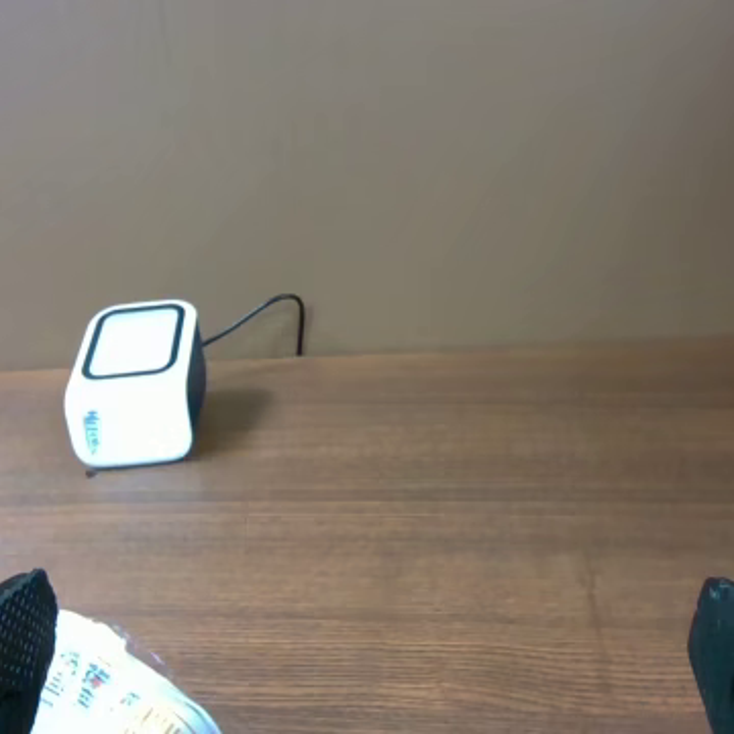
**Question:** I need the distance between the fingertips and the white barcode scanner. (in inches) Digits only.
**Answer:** 16.3

